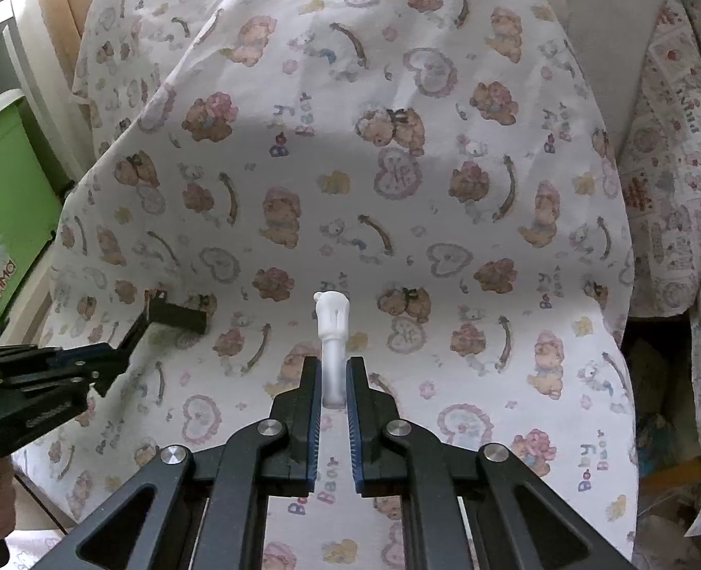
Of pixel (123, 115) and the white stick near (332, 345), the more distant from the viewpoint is pixel (123, 115).
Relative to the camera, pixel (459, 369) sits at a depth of 18 centimeters.
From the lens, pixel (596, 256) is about 18 centimeters away.
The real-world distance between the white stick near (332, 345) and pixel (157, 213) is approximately 16 centimeters.
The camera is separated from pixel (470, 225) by 18 centimeters.
